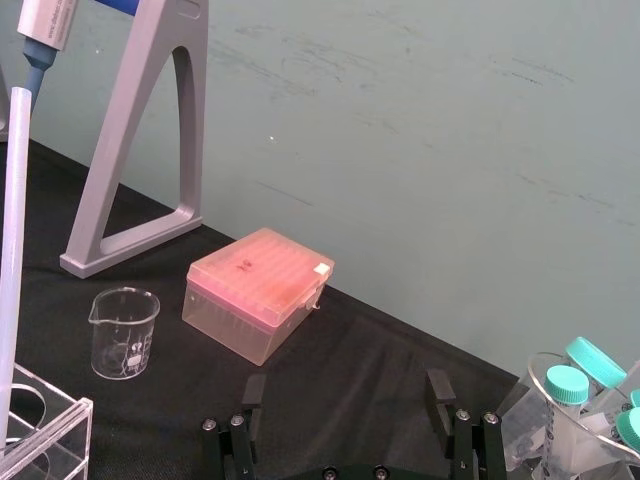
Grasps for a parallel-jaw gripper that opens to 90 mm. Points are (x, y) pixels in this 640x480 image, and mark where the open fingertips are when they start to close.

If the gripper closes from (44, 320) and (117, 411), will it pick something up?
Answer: No

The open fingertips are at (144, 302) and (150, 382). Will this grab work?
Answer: Yes

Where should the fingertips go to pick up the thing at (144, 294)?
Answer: [[69, 338], [171, 339]]

